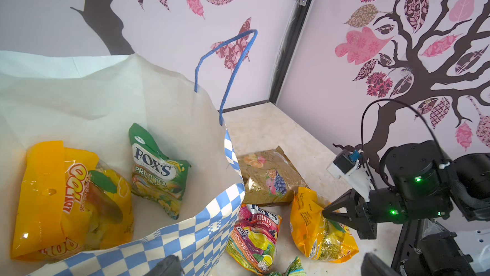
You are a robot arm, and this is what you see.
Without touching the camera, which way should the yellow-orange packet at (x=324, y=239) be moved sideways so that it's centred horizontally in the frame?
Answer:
left
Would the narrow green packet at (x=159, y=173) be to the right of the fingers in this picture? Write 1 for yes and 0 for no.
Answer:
0
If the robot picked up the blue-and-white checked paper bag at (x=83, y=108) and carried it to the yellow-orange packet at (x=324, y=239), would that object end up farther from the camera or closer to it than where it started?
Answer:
farther
